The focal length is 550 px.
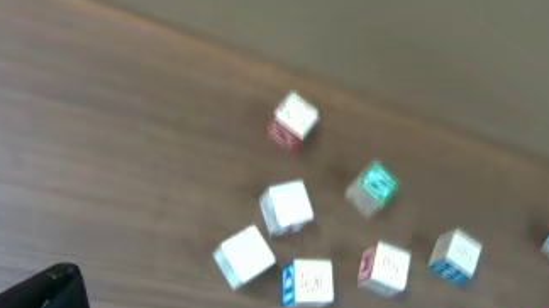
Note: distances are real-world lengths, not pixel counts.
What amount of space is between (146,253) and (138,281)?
21mm

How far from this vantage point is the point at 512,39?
43.5 centimetres

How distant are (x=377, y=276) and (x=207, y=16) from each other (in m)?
0.265

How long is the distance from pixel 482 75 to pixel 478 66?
0.012 metres

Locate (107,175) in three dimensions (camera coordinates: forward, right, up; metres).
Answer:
(0.440, -0.123, -0.015)

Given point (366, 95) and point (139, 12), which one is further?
point (366, 95)

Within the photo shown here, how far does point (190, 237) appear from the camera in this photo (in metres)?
0.438

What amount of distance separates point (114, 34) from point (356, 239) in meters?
0.273

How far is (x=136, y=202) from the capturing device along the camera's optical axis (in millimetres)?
438

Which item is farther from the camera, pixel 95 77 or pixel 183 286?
pixel 95 77

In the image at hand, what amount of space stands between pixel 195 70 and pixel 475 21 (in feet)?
0.809

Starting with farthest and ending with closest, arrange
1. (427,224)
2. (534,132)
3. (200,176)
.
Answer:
(534,132) → (427,224) → (200,176)

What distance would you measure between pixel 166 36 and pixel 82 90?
90mm

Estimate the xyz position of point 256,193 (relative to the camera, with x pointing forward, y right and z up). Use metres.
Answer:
(0.469, -0.013, -0.032)

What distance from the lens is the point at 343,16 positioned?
45.5cm

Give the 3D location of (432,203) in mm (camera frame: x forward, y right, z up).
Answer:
(515, 151, -48)

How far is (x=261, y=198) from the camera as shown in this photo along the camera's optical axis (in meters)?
0.466

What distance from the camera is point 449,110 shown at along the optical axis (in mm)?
542

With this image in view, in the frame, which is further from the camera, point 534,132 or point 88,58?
point 534,132

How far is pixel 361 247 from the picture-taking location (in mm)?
474

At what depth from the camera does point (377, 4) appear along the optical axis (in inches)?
17.09

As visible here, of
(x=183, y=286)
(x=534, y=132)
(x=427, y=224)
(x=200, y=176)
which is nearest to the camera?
(x=183, y=286)

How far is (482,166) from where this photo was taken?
21.74 inches
